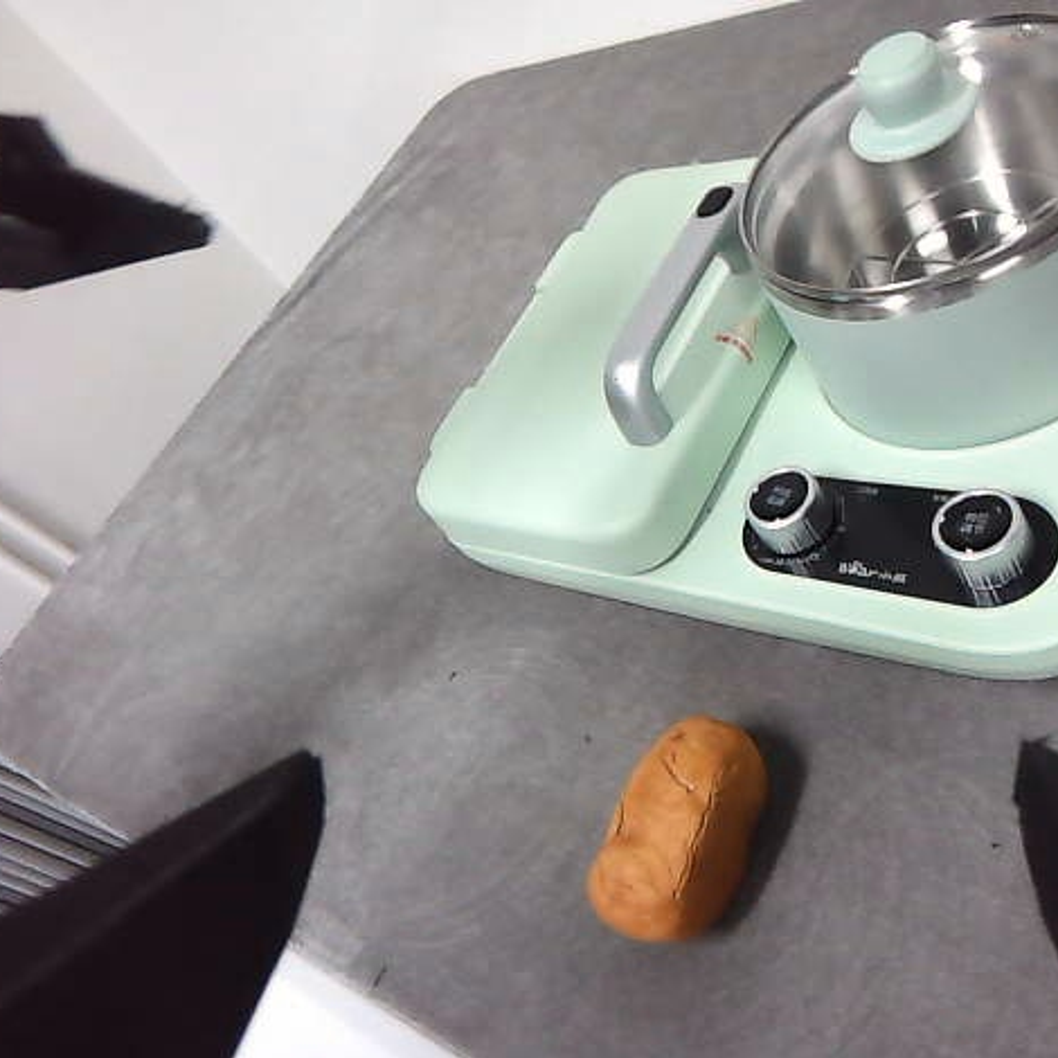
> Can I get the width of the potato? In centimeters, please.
5.6
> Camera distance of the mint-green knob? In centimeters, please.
36.4
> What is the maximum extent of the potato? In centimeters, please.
8.9
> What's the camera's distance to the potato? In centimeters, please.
38.4
